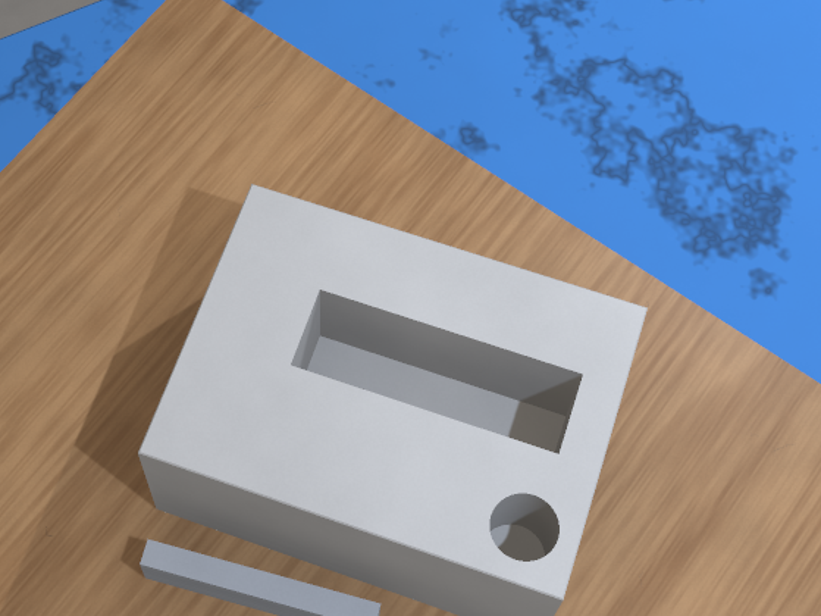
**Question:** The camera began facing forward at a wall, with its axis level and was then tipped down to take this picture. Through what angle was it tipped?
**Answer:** 66 degrees.

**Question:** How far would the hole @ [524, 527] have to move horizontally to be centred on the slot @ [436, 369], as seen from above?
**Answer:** 6cm.

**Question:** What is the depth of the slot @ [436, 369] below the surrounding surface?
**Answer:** 4cm.

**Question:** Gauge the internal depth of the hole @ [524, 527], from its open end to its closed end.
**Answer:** 3cm.

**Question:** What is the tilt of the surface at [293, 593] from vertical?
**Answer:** 90 degrees.

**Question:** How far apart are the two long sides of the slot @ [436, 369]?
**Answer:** 3cm.

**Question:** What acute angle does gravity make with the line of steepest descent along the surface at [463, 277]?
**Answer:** 90 degrees.

